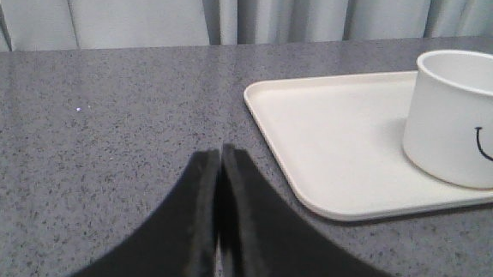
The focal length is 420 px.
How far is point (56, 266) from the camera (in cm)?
26.2
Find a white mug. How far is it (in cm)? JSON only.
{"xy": [447, 134], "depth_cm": 32.1}
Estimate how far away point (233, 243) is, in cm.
8.6
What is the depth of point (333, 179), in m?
0.342
